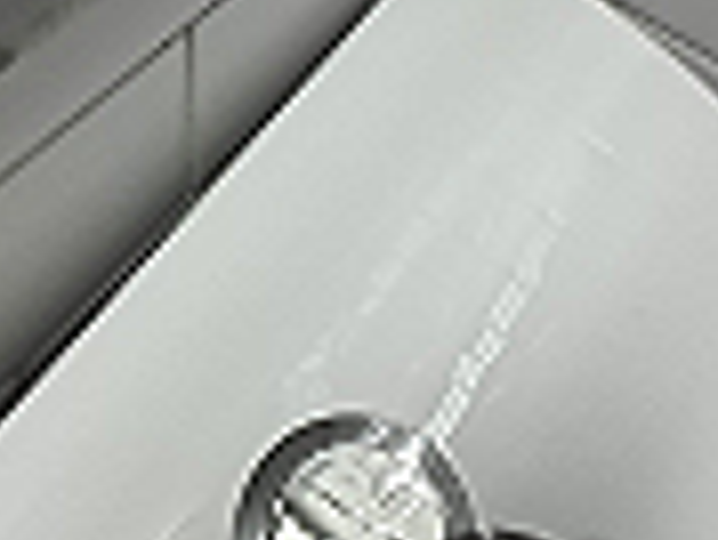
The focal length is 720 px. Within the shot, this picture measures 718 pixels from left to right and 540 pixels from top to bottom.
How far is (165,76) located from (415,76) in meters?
0.091

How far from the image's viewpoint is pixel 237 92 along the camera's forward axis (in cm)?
23.3

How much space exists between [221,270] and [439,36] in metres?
0.117

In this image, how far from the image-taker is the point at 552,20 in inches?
10.82

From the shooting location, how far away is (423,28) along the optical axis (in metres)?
0.255

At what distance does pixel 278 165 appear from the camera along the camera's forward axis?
22.3 cm

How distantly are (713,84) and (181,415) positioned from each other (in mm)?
284

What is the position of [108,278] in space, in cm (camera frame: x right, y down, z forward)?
(-7.9, 0.3, 22.8)

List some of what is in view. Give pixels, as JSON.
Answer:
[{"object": "button", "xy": [342, 535]}]

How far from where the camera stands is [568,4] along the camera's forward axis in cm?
27.9

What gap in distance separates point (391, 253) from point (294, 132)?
0.163ft

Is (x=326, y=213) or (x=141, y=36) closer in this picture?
(x=141, y=36)

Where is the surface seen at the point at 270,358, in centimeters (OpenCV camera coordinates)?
(-2.4, 2.4, 19.8)

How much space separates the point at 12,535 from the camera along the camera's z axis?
173 mm

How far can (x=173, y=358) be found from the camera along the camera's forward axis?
193 mm

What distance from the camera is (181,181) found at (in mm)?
234
